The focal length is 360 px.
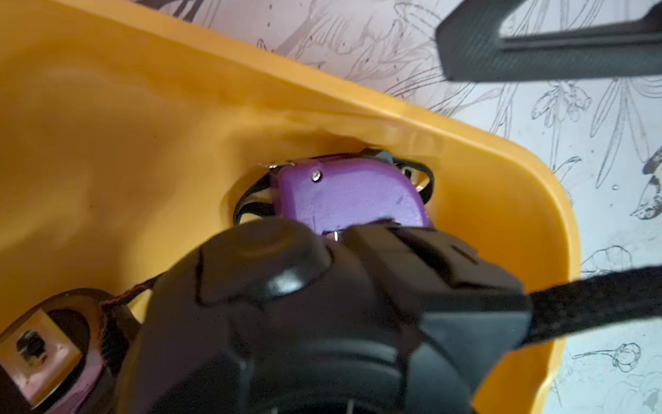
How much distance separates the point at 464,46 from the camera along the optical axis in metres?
0.090

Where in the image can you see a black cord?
[621,306]

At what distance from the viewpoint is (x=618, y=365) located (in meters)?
0.263

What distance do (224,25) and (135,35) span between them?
6.7cm

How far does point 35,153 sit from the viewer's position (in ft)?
0.429

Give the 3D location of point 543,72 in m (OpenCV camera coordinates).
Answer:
(0.049, -0.030, 0.090)

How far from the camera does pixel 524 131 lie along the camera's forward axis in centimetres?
20.9

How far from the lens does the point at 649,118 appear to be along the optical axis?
0.774 ft

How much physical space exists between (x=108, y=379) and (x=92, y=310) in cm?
3.1

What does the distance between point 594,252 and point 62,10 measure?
284mm

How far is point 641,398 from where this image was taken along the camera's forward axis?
0.902 feet

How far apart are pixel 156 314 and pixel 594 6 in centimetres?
25.6

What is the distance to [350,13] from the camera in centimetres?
16.6

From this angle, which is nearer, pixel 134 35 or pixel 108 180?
pixel 134 35

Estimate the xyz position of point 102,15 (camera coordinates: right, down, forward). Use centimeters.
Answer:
(-5.7, -4.5, 8.1)

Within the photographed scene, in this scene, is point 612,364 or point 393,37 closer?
point 393,37

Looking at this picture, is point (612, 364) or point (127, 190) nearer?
point (127, 190)

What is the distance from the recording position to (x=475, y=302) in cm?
7.1
